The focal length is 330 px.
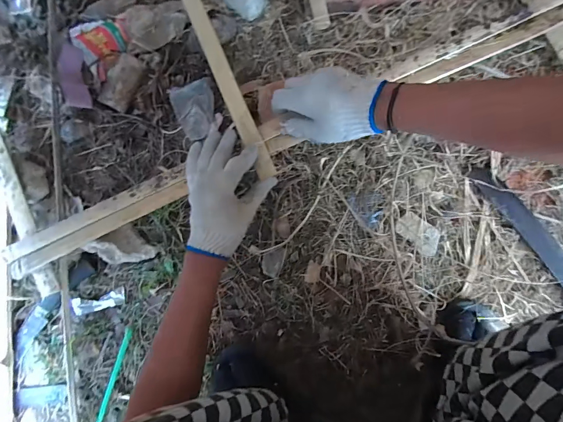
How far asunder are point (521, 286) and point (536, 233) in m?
0.08

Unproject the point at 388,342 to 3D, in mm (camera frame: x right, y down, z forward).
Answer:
(163, 200, 503)

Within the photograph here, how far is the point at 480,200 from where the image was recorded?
50.1cm

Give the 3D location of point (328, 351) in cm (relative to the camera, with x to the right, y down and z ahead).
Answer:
(7.2, 21.6, 50.7)

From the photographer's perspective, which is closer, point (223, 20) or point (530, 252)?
point (530, 252)

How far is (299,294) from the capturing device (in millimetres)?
521

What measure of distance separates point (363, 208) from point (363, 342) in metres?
0.20

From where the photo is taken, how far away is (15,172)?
1.738ft

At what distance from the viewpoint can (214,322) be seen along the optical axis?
1.720ft

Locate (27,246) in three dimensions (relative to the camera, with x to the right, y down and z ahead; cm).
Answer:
(-39.7, 5.6, 51.8)

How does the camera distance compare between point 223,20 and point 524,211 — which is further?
point 223,20

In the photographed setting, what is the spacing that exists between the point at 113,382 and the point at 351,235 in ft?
1.45

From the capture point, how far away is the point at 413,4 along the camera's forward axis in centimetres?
52.4

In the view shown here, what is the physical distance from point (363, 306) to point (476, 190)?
0.810 ft

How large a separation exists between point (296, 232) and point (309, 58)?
0.28 meters

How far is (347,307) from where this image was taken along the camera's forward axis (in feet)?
1.69

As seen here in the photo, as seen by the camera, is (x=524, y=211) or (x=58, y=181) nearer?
(x=524, y=211)

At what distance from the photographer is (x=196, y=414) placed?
0.25 meters

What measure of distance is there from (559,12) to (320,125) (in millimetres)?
368

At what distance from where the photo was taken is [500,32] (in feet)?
1.55

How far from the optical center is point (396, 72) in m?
0.47
